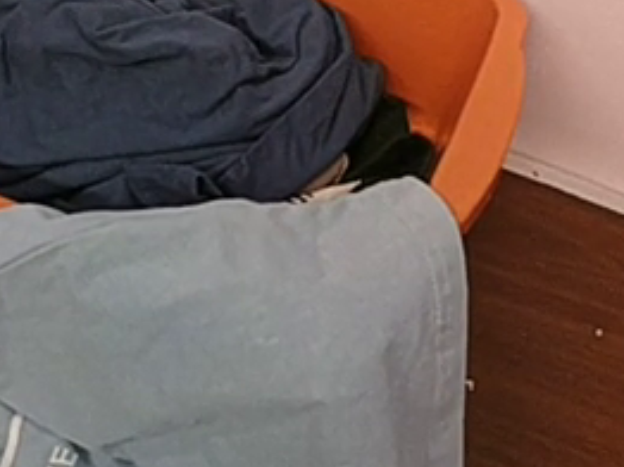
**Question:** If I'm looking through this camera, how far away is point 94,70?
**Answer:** 41 cm.

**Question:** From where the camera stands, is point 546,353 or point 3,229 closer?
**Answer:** Point 3,229.

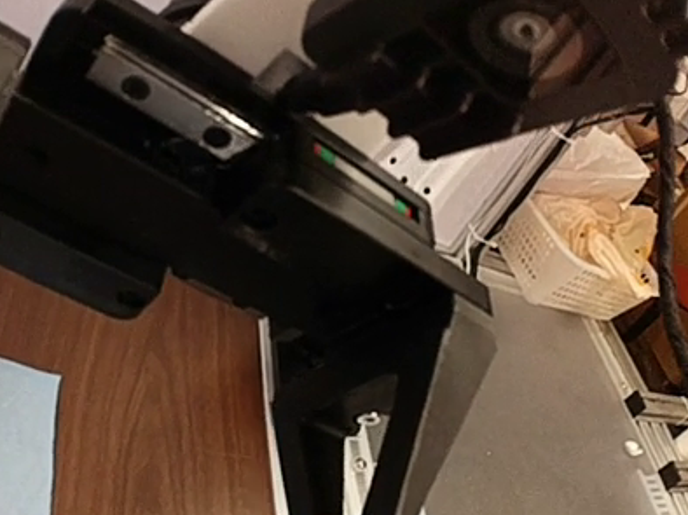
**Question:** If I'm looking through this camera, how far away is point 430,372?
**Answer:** 13 cm.

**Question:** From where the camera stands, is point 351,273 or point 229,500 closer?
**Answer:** Point 351,273.

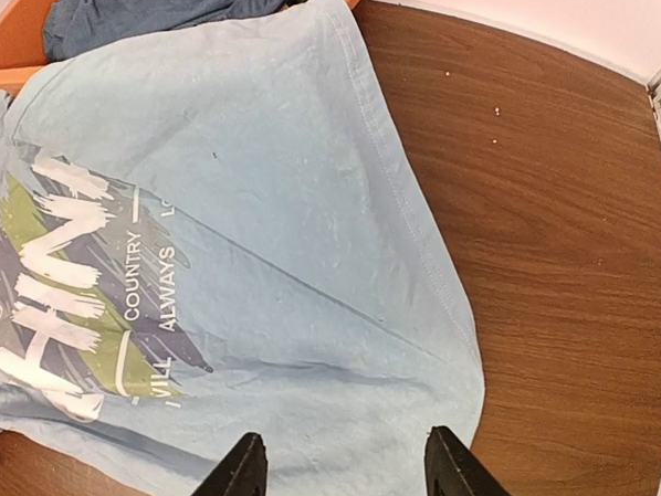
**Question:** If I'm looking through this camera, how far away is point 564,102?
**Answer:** 31 cm.

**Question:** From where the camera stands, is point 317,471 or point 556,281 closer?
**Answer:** Point 317,471.

